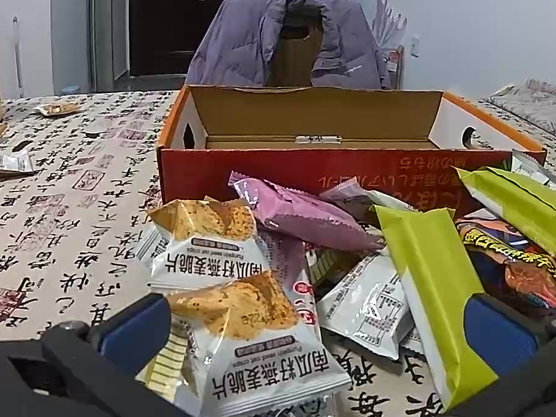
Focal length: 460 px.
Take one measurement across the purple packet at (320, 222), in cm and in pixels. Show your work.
True size ~ 9.6 cm
Endpoints: (237, 194), (379, 242)
Size in the image = sqrt((379 - 237)**2 + (242 - 194)**2) = 150 px
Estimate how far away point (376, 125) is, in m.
0.575
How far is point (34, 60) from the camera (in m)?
2.376
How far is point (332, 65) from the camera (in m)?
1.352
